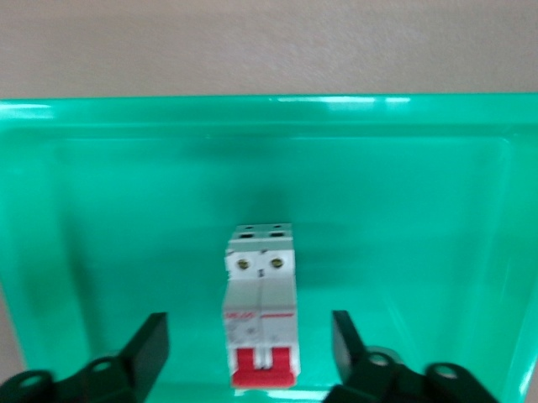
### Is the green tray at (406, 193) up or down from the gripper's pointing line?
up

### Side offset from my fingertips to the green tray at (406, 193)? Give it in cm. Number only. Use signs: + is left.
-9.4

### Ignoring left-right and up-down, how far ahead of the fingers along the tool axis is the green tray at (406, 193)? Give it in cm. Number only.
4.1

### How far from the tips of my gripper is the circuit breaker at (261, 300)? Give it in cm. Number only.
1.4

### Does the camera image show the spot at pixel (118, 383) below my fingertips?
yes

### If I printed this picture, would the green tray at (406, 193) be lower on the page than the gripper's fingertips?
no

